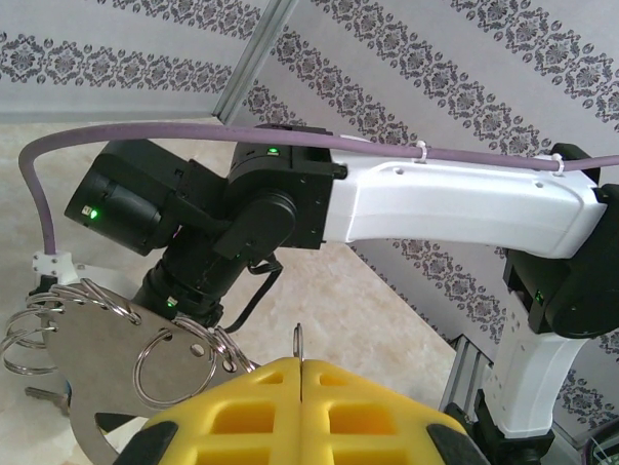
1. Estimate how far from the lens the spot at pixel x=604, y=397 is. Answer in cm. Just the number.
74.3
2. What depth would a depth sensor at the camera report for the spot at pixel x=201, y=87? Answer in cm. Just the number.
85.9
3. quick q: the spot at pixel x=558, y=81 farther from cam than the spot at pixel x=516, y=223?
yes
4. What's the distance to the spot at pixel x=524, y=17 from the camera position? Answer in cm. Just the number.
65.5
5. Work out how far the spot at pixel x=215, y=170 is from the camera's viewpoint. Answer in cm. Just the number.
74.7
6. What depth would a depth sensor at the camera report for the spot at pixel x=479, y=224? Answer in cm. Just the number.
26.8
